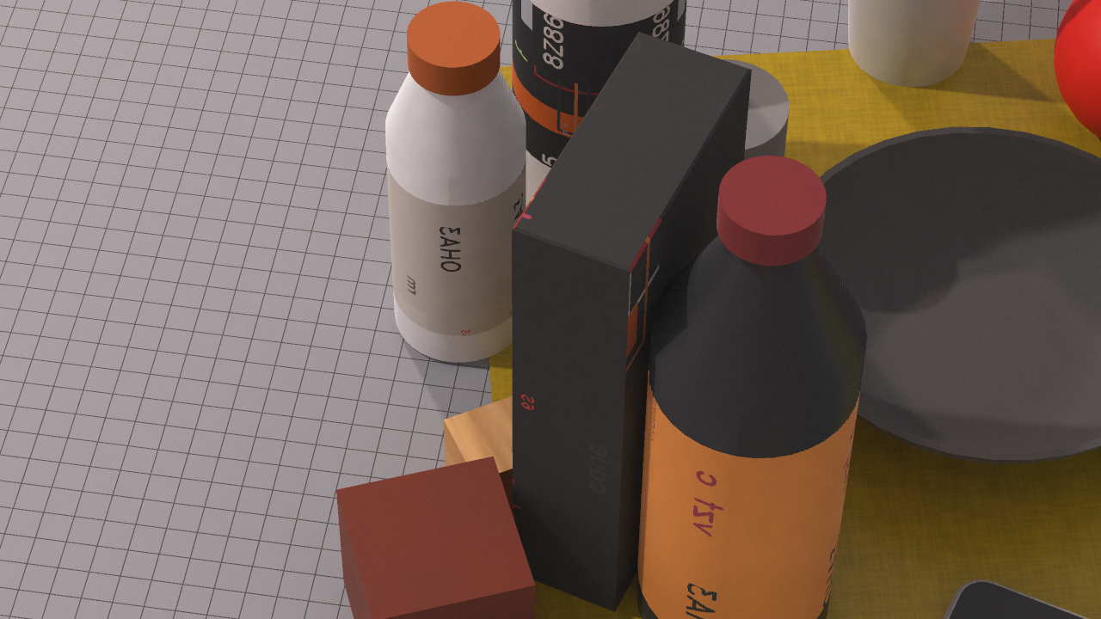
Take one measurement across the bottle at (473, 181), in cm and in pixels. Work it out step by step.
Actual size ≈ 4.6 cm
Endpoints: (388, 184), (525, 180)
Size in pixels = √((525 − 388)² + (184 − 180)²) = 137 px
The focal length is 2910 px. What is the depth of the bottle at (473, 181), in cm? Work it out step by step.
Distance from the camera = focal length × actual size ÷ size in pixels = 2910 × 4.6 ÷ 137 = 97.7 cm
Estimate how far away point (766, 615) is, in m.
0.92
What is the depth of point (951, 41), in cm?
109.7
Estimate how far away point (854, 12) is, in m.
1.10
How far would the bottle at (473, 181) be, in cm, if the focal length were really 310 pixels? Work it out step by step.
Distance from the camera = focal length × actual size ÷ size in pixels = 310 × 4.6 ÷ 137 = 10.4 cm
